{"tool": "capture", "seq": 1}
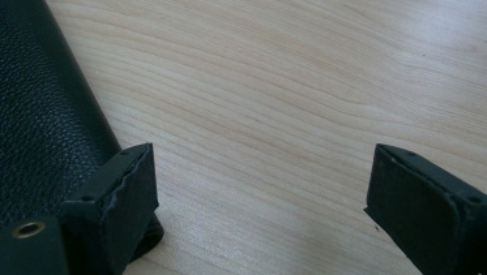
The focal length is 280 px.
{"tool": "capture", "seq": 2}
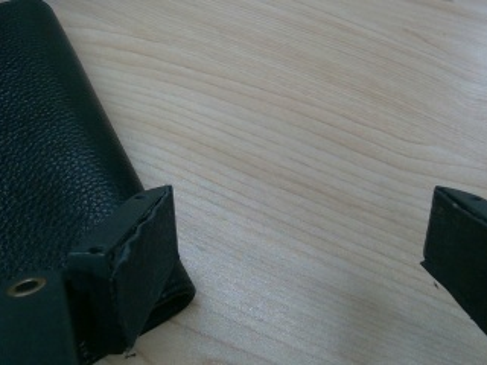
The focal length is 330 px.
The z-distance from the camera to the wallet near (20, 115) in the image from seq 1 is 12 centimeters.
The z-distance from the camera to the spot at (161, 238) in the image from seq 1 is 11 centimeters.
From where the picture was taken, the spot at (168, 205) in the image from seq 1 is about 12 centimeters away.
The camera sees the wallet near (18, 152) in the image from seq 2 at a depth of 13 centimeters.
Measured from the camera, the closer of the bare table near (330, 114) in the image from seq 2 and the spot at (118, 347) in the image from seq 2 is the spot at (118, 347) in the image from seq 2.
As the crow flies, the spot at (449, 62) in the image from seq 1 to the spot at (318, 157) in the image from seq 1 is 13 centimeters.
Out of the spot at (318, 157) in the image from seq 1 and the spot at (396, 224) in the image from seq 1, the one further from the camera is the spot at (318, 157) in the image from seq 1.
